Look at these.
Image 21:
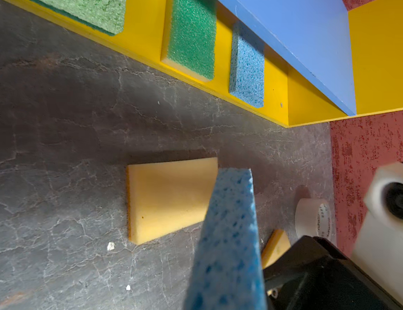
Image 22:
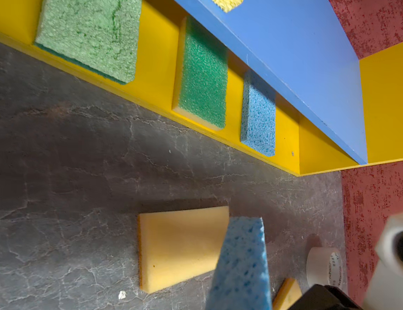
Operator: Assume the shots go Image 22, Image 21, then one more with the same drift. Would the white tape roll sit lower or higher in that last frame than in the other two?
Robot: higher
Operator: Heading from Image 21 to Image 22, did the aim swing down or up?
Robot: up
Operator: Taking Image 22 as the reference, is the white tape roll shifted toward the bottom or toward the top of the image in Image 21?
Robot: toward the top
